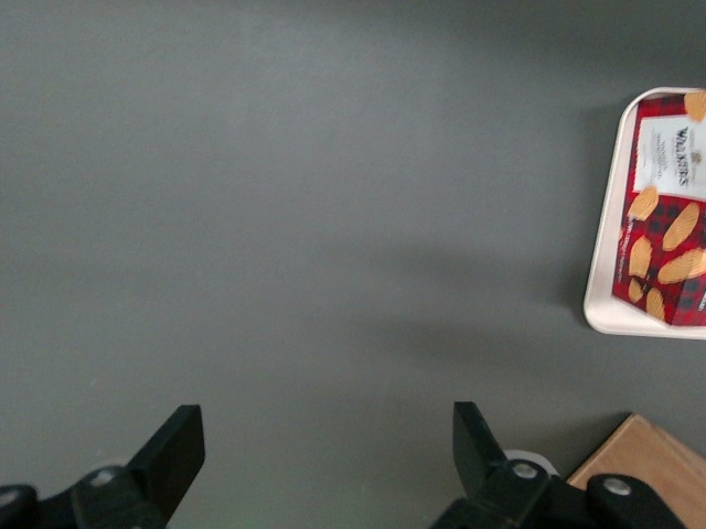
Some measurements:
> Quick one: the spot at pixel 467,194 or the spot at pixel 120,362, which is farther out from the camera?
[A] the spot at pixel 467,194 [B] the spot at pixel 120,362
[B] the spot at pixel 120,362
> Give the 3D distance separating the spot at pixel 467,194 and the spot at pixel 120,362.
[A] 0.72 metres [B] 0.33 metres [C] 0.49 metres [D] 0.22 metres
[C] 0.49 metres
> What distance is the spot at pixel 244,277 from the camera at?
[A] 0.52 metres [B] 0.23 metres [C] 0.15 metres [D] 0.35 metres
[A] 0.52 metres
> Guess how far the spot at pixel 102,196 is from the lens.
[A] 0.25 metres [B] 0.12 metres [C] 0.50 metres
[C] 0.50 metres
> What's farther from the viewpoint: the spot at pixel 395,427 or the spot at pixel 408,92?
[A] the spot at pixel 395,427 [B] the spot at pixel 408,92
[A] the spot at pixel 395,427
